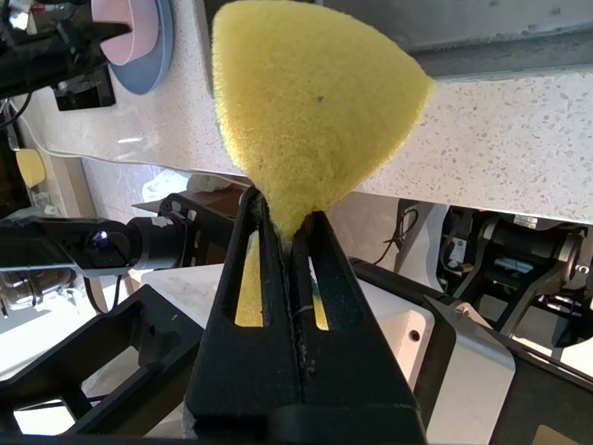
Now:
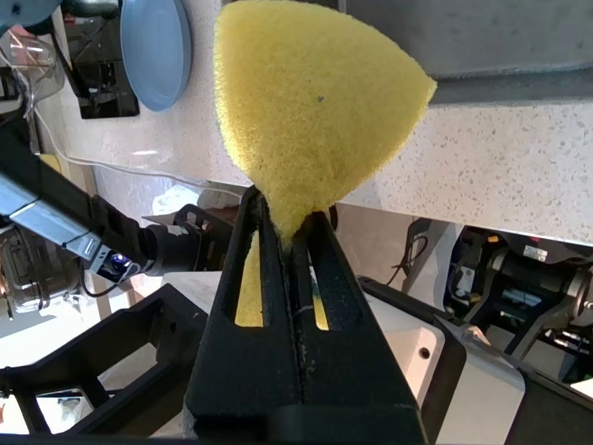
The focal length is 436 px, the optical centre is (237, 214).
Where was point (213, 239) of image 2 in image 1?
[199, 227]
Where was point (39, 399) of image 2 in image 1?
[17, 413]
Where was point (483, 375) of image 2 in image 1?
[473, 355]
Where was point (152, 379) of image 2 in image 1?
[136, 384]
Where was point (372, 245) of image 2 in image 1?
[364, 220]
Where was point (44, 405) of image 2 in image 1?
[24, 418]
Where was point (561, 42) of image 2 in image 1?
[544, 6]
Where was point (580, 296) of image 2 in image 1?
[571, 260]
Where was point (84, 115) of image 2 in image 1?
[61, 107]
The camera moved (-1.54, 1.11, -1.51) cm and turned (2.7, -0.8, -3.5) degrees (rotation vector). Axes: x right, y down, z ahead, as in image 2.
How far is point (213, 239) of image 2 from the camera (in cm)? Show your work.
Match in image 1: (199, 227)
Lens distortion: small
Without the rotation = (199, 227) rotated by (-2.7, 0.8, 3.5) degrees = (204, 245)
Disparity in x = 204 - 213 = -9 px, too small to triangulate
Depth by eye ≈ 72.4 cm
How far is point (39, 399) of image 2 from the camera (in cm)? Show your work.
Match in image 1: (17, 413)
Lens distortion: small
Without the rotation = (17, 413) rotated by (-2.7, 0.8, 3.5) degrees = (7, 423)
Disparity in x = 7 - 39 = -32 px
Pixels from centre = 7 - 237 = -230 px
Depth = (focal length · move right - pixels from centre · move ahead) / disparity = (436 · (-1.54) - (-230) · (-1.51)) / (-32) = (-671.44 - 347.3) / (-32) = -1018.74 / (-32) = 31.8 cm
